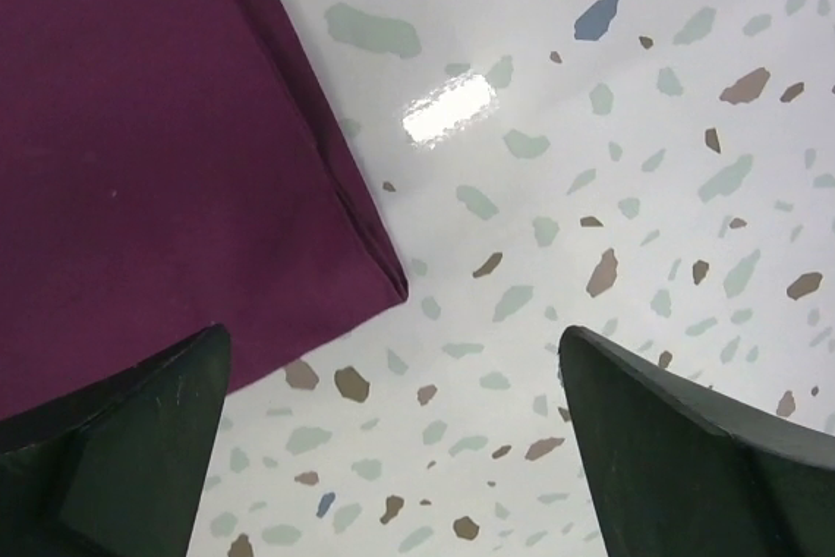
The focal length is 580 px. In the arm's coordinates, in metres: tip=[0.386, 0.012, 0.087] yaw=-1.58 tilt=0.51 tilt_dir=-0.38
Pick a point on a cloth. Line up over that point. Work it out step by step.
Cloth: pixel (142, 181)
Going straight down, the gripper lands at: (359, 248)
Error right in the picture ≈ -0.069 m
Error up in the picture ≈ 0.029 m
Picture right, in the arm's axes = (cos(yaw), sin(yaw)) = (cos(-1.58), sin(-1.58)) = (-0.009, -1.000)
Picture up, in the arm's axes = (-sin(yaw), cos(yaw)) = (1.000, -0.009)
Move = error right × picture right + error up × picture up = -0.069 × (-0.009, -1.000) + 0.029 × (1.000, -0.009) = (0.030, 0.069) m
Target = tip + move = (0.386, 0.012) + (0.030, 0.069) = (0.416, 0.081) m
Length of the move = √(0.030² + 0.069²) = 0.075 m
Lined up to begin with (within 0.02 m)? 0.075 ≥ 0.02, so no
